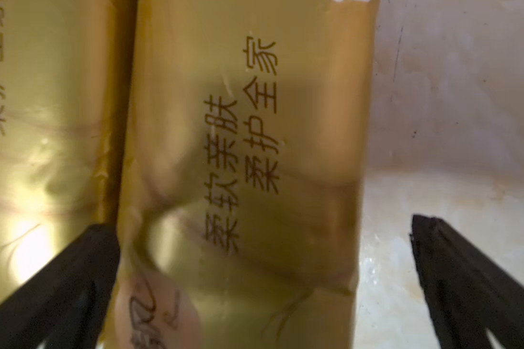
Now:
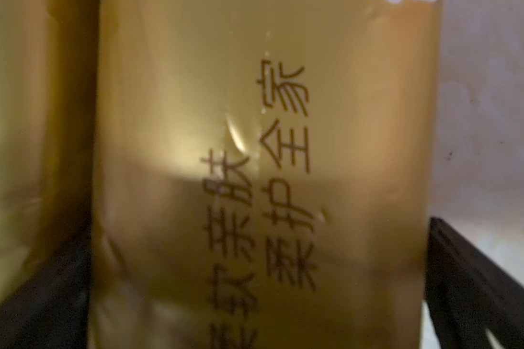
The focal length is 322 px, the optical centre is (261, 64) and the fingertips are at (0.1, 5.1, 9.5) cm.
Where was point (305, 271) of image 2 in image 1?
[271, 180]
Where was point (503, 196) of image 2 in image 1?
[459, 168]
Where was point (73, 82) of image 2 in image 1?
[123, 51]
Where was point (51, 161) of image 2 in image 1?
[110, 105]
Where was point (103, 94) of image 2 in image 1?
[143, 58]
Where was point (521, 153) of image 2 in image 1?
[473, 132]
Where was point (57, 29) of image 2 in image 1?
[115, 13]
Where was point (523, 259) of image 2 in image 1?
[477, 223]
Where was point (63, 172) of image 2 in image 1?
[118, 113]
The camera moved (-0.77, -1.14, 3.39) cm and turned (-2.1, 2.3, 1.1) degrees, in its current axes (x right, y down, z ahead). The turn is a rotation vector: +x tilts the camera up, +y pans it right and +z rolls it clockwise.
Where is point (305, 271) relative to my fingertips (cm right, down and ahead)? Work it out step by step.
Match in image 1: (271, 180)
Lens distortion: small
Corrected for the turn = (271, 180) rotated by (2.1, -2.3, -1.1) degrees = (260, 167)
Disparity in y = 167 - 271 = -104 px
Pixels from centre = 167 - 64 = 103 px
Depth = (focal length × move down - pixels from centre × move ahead) / disparity = (322 × (-1.14) - 103 × 3.39) / (-104) = (-367.08 - 349.17) / (-104) = -716.25 / (-104) = 6.9 cm
Right of the camera ≈ 0.9 cm
Down from the camera ≈ 4.1 cm
Offset = (right, down, depth) - fingertips = (0.9, 4.1, 6.9) - (0.1, 5.1, 9.5) = (0.8, -1.0, -2.6) cm
Is that point where the fingertips would close? no
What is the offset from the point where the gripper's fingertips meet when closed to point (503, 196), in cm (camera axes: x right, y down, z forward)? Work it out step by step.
Match in image 1: (459, 168)
Lens distortion: small
Corrected for the turn = (459, 168) rotated by (2.1, -2.3, -1.1) degrees = (441, 149)
Disparity in x = 441 - 503 = -62 px
Pixels from centre = 441 - 261 = 180 px
Depth = (focal length × move right - pixels from centre × move ahead) / disparity = (322 × (-0.77) - 180 × 3.39) / (-62) = (-247.94 - 610.2) / (-62) = -858.14 / (-62) = 13.8 cm
Right of the camera ≈ 10.4 cm
Down from the camera ≈ 5.3 cm
Offset = (right, down, depth) - fingertips = (10.4, 5.3, 13.8) - (0.1, 5.1, 9.5) = (10.3, 0.2, 4.3) cm
Is that point where the fingertips would close? no
